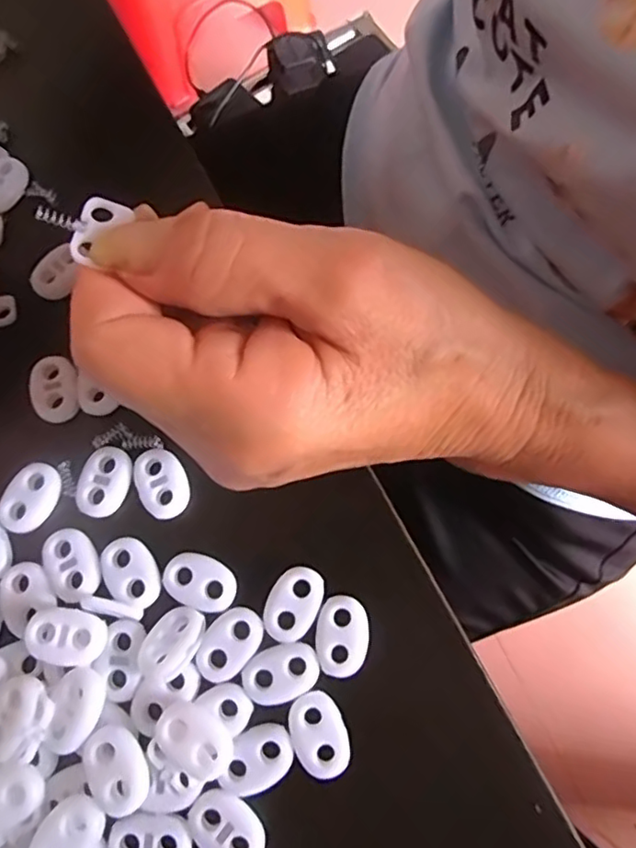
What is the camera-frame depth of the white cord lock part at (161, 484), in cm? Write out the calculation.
Opposite edges: (161, 449), (161, 520)
Real size parallel to the image plane ≈ 2.3 cm
Apparent size = 520 - 449 = 71 px
Focal length ≈ 610 px
Depth = focal length · real size / apparent size = 610 · 2.3 / 71 = 19.8 cm
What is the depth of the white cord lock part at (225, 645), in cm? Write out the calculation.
Opposite edges: (255, 612), (202, 676)
Real size parallel to the image plane ≈ 2.4 cm
Apparent size = √((255 - 202)² + (676 - 612)²) = 83 px
Depth = focal length · real size / apparent size = 610 · 2.4 / 83 = 17.6 cm
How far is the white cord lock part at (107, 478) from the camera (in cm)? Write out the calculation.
Opposite edges: (104, 447), (104, 518)
Real size parallel to the image plane ≈ 2.2 cm
Apparent size = 518 - 447 = 71 px
Depth = focal length · real size / apparent size = 610 · 2.2 / 71 = 18.9 cm
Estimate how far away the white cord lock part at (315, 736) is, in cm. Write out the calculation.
Opposite edges: (305, 694), (333, 779)
Real size parallel to the image plane ≈ 2.5 cm
Apparent size = √((333 - 305)² + (779 - 694)²) = 89 px
Depth = focal length · real size / apparent size = 610 · 2.5 / 89 = 17.1 cm
